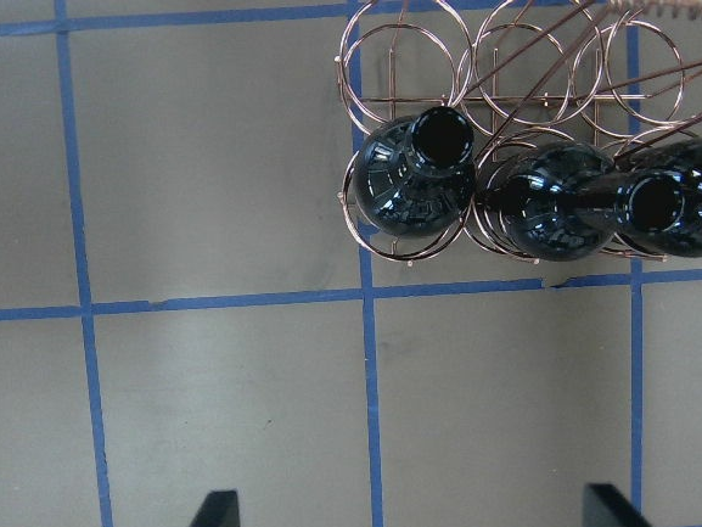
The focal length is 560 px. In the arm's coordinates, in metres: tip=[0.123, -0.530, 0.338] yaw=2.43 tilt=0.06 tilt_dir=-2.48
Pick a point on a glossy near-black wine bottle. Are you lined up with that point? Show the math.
Glossy near-black wine bottle: at (531, 188)
Spot straight below the gripper: (376, 343)
Error right in the image ≈ 0.085 m
Error up in the image ≈ 0.111 m
Image right, in the arm's axes = (cos(yaw), sin(yaw)) = (cos(2.43), sin(2.43)) = (-0.757, 0.653)
Image up, in the arm's axes = (-sin(yaw), cos(yaw)) = (-0.653, -0.757)
Move = error right × image right + error up × image up = 0.085 × (-0.757, 0.653) + 0.111 × (-0.653, -0.757) = (-0.137, -0.029) m
Target = tip + move = (0.123, -0.530) + (-0.137, -0.029) = (-0.014, -0.559) m
Distance to move = √((-0.137)² + (-0.029)²) = 0.140 m
Lined up (within 0.02 m)? 0.140 ≥ 0.02, so no
